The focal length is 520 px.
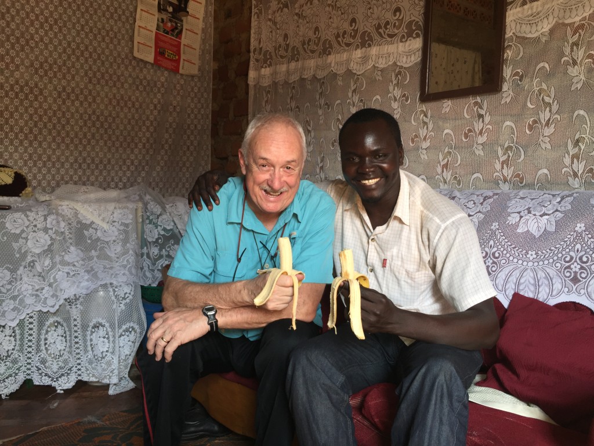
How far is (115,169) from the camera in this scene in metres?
3.23

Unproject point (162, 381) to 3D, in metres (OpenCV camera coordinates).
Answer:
(-0.42, 0.49, 1.62)

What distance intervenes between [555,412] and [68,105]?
283 centimetres

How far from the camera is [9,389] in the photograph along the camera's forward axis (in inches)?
92.7

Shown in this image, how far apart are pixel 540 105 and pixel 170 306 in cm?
156

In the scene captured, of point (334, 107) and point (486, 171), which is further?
point (334, 107)

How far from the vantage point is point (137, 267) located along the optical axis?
2.61 meters

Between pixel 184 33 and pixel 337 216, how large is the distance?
2179 millimetres

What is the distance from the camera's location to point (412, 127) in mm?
2445

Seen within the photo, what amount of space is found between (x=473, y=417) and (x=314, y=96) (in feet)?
6.80

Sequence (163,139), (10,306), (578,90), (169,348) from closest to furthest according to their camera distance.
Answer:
(169,348), (578,90), (10,306), (163,139)

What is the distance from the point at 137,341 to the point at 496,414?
1.80 metres

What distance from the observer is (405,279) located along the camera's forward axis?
65.2 inches

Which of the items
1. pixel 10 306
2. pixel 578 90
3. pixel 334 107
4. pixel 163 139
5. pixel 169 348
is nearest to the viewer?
pixel 169 348

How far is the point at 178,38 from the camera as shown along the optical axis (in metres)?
3.42

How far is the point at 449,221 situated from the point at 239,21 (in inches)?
101

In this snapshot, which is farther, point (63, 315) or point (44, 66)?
point (44, 66)

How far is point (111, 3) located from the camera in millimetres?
3070

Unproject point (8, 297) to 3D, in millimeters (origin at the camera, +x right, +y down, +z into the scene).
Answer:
(-1267, 327, 2287)

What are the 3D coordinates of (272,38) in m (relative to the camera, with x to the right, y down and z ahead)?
(-0.15, -1.17, 3.29)

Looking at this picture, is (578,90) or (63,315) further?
(63,315)

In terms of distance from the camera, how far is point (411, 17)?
7.93 feet

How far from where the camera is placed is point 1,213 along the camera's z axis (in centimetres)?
229
